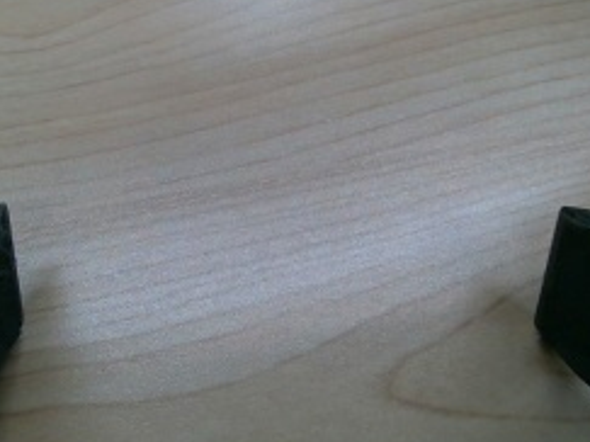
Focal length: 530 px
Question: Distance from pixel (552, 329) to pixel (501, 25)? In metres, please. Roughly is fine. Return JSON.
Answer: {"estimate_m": 0.07}

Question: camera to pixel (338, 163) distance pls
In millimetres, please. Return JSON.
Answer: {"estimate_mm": 112}

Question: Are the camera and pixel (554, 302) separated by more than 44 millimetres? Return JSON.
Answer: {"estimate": true}

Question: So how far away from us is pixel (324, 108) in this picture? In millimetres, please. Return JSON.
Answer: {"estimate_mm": 117}

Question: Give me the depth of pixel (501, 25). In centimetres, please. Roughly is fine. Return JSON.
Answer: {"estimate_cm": 13}

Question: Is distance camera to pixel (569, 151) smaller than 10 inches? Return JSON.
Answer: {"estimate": true}

